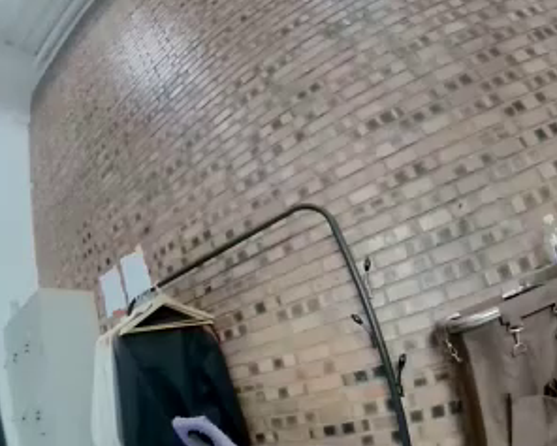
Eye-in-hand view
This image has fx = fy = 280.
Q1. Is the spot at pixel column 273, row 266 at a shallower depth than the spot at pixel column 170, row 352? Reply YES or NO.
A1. NO

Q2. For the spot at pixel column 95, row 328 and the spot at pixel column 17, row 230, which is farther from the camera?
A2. spot at pixel column 17, row 230

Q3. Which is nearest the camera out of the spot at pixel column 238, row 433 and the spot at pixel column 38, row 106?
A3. spot at pixel column 238, row 433

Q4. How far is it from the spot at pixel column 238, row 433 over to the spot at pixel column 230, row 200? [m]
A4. 1.05

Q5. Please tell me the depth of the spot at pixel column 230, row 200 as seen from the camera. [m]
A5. 1.39

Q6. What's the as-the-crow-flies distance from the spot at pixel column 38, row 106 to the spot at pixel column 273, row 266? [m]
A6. 3.56

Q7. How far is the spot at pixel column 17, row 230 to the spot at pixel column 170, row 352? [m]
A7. 2.32

